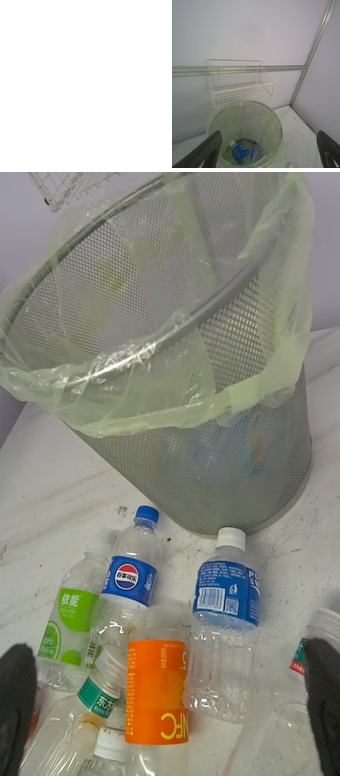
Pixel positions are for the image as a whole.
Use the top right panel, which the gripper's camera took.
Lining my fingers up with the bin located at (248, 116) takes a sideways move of eleven centimetres to the left.
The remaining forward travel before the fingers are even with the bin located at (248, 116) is thirty-one centimetres.
